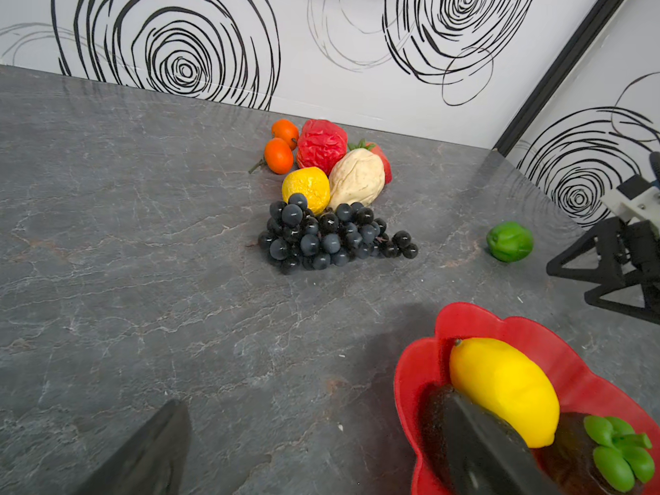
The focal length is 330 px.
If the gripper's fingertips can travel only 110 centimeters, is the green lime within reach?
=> yes
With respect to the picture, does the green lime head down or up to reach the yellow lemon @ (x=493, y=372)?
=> down
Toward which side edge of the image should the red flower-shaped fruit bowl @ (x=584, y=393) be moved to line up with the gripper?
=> left
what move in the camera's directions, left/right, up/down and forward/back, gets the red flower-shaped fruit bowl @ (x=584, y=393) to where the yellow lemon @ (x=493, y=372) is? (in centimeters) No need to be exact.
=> left 11 centimeters, up 4 centimeters and back 5 centimeters
